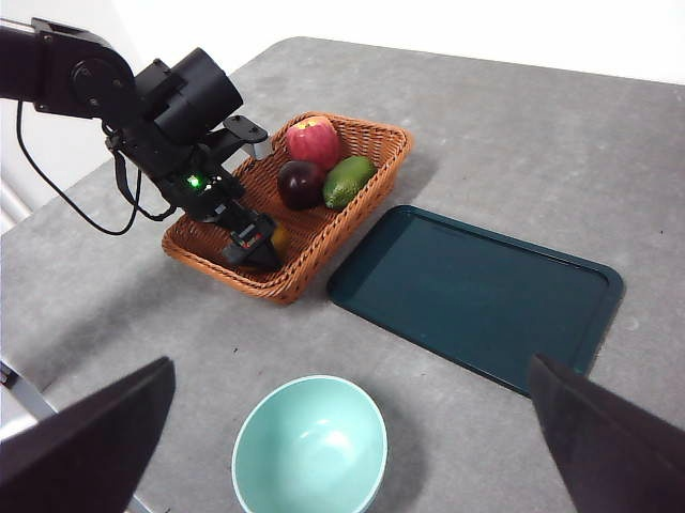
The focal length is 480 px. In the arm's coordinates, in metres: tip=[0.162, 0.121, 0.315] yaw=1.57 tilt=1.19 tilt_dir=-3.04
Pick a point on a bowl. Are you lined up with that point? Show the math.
Bowl: at (310, 449)
Going straight down, the gripper lands: below the picture
Offset right in the picture ≈ -0.104 m
Offset up in the picture ≈ 0.117 m
Picture right, in the arm's axes = (cos(yaw), sin(yaw)) = (cos(1.57), sin(1.57)) = (0.001, 1.000)
Picture up, in the arm's axes = (-sin(yaw), cos(yaw)) = (-1.000, 0.001)
Move = offset right × picture right + offset up × picture up = -0.104 × (0.001, 1.000) + 0.117 × (-1.000, 0.001) = (-0.117, -0.104) m
Goal = tip + move = (0.162, 0.121) + (-0.117, -0.104) = (0.045, 0.017) m
Length of the move = √((-0.117)² + (-0.104)²) = 0.157 m
Lined up (within 0.02 m)? 0.157 ≥ 0.02, so no
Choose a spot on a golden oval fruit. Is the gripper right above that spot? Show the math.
Golden oval fruit: at (279, 238)
Going straight down, the gripper lands: below the picture
Offset right in the picture ≈ -0.141 m
Offset up in the picture ≈ 0.339 m
Picture right, in the arm's axes = (cos(yaw), sin(yaw)) = (cos(1.57), sin(1.57)) = (0.001, 1.000)
Picture up, in the arm's axes = (-sin(yaw), cos(yaw)) = (-1.000, 0.001)
Move = offset right × picture right + offset up × picture up = -0.141 × (0.001, 1.000) + 0.339 × (-1.000, 0.001) = (-0.339, -0.141) m
Goal = tip + move = (0.162, 0.121) + (-0.339, -0.141) = (-0.177, -0.020) m
Length of the move = √((-0.339)² + (-0.141)²) = 0.367 m
Lined up (within 0.02 m)? 0.367 ≥ 0.02, so no
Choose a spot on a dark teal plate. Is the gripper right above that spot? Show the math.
Dark teal plate: at (476, 294)
Going straight down, the gripper lands: below the picture
Offset right in the picture ≈ 0.063 m
Offset up in the picture ≈ 0.260 m
Picture right, in the arm's axes = (cos(yaw), sin(yaw)) = (cos(1.57), sin(1.57)) = (0.001, 1.000)
Picture up, in the arm's axes = (-sin(yaw), cos(yaw)) = (-1.000, 0.001)
Move = offset right × picture right + offset up × picture up = 0.063 × (0.001, 1.000) + 0.260 × (-1.000, 0.001) = (-0.260, 0.063) m
Goal = tip + move = (0.162, 0.121) + (-0.260, 0.063) = (-0.098, 0.184) m
Length of the move = √((-0.260)² + 0.063²) = 0.268 m
Lined up (within 0.02 m)? 0.268 ≥ 0.02, so no
